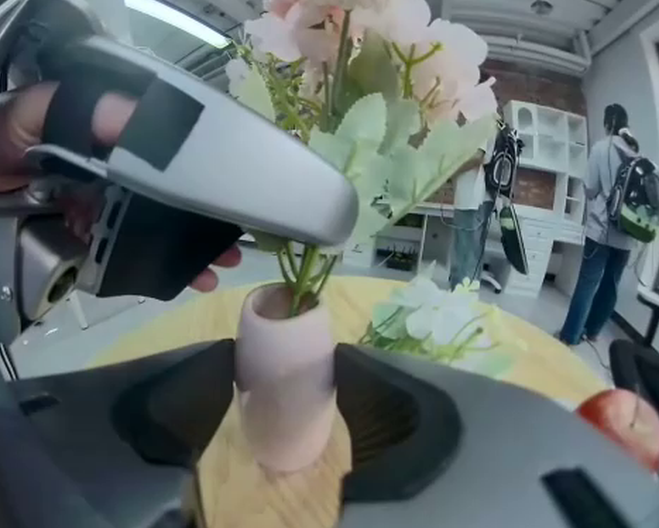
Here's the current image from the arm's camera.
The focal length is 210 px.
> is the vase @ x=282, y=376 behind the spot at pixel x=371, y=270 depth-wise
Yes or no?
no
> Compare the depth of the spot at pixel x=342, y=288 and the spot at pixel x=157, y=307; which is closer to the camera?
the spot at pixel x=342, y=288
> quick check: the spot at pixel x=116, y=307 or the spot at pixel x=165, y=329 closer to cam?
the spot at pixel x=165, y=329
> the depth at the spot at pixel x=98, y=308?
1106 mm
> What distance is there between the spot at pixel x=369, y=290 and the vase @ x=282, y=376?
328 mm
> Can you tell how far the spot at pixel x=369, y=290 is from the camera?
387 mm
